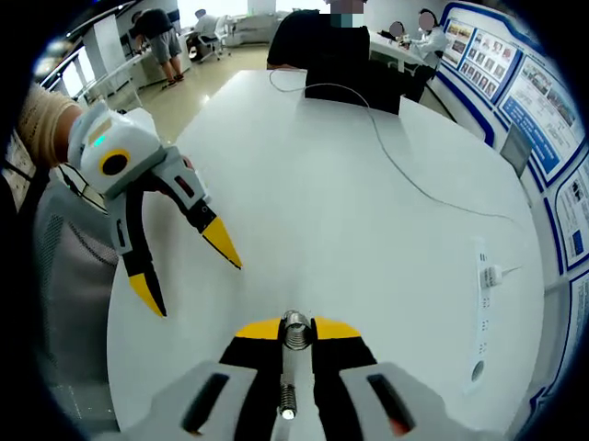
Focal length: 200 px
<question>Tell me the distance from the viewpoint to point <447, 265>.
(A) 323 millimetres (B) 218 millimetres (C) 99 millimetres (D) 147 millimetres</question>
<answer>B</answer>
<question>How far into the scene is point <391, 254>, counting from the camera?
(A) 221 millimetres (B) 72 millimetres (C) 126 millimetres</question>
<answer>A</answer>
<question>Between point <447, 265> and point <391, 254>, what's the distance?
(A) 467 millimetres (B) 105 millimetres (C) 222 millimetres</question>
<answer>B</answer>
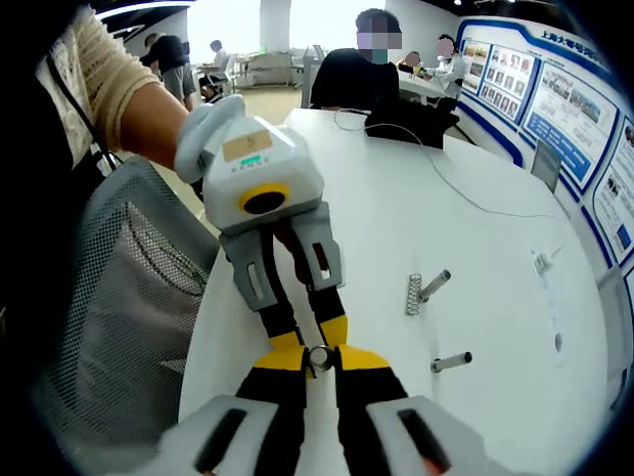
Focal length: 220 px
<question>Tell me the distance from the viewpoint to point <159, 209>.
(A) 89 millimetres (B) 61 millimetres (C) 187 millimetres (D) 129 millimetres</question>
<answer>C</answer>
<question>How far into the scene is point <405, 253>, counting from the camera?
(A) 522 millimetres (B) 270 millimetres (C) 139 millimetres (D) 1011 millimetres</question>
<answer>B</answer>
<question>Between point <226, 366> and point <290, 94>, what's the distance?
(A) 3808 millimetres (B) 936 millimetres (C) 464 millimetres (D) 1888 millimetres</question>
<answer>A</answer>
